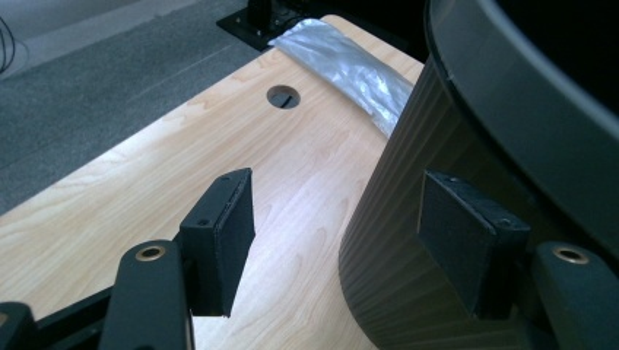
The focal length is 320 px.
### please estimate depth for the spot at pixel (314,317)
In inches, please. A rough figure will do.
Around 12 inches.

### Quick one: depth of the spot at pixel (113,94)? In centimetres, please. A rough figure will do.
Its depth is about 124 centimetres.

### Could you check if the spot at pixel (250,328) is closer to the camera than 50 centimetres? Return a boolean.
True

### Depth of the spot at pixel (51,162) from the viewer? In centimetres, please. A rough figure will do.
The camera is 104 centimetres from the spot at pixel (51,162).

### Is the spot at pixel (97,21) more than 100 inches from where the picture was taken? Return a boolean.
False

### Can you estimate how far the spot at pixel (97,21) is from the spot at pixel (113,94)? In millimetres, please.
They're about 511 millimetres apart.

